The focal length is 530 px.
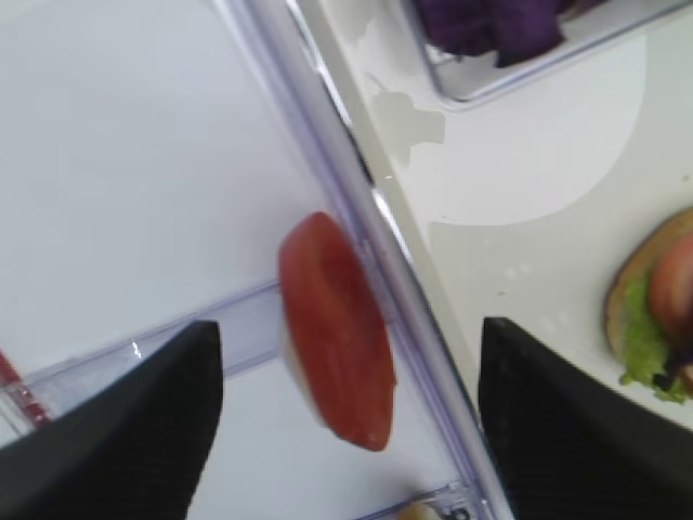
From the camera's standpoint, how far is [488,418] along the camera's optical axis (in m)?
0.111

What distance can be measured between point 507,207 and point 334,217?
7.1 cm

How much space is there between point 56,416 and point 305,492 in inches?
4.86

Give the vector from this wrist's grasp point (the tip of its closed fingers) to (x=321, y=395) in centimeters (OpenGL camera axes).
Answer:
(-0.9, -2.2, -4.5)

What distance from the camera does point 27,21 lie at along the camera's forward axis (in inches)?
7.23

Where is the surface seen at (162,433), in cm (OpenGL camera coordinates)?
(-3.0, -3.2, -8.6)

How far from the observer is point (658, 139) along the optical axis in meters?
0.208

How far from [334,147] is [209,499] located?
0.190 m

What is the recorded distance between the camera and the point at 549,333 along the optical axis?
239 mm

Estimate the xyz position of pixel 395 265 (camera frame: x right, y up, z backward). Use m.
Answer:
(0.019, -0.012, -0.214)

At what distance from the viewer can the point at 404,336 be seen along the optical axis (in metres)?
0.236

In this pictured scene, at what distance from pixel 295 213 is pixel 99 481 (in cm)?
15.5

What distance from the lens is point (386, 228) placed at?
206mm

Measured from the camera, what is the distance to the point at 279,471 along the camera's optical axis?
0.263 metres

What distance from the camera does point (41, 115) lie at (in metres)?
0.196

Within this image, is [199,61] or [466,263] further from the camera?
[466,263]

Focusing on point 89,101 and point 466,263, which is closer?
point 89,101

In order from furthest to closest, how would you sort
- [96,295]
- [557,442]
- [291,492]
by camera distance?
[291,492]
[96,295]
[557,442]

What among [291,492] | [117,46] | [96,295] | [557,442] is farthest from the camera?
[291,492]

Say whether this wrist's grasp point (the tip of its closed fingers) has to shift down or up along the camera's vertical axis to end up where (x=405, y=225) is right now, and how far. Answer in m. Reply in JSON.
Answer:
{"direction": "up", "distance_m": 0.032}

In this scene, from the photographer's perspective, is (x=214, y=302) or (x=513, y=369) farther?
(x=214, y=302)

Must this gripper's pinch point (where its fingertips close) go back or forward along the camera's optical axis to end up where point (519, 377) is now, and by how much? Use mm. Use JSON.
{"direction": "back", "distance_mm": 26}

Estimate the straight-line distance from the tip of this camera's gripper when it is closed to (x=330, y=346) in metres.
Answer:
0.046

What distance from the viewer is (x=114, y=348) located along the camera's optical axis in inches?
9.18

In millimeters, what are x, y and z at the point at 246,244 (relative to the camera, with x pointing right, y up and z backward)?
(-42, -4, -218)

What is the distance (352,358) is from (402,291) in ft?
0.186

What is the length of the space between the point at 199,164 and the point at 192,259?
1.60 inches
